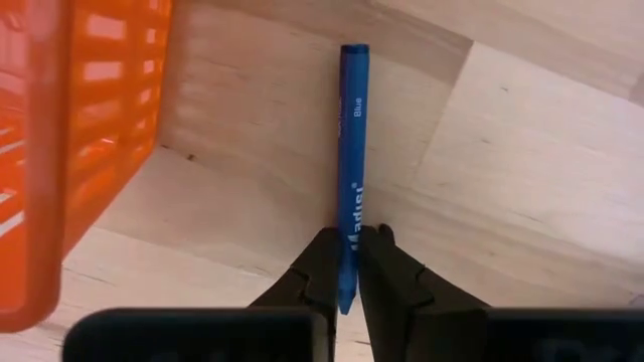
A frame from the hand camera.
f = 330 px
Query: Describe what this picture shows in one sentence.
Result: A dark gripper is positioned around a blue crayon-like stick lying on a light wooden surface, with part of an orange plastic basket at the left.
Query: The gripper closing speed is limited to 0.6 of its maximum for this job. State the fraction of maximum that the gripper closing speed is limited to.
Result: The gripper closing speed is limited to 0.6 of its maximum.
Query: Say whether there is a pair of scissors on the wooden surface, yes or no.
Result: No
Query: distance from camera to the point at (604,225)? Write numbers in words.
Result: eleven centimetres
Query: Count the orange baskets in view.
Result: One
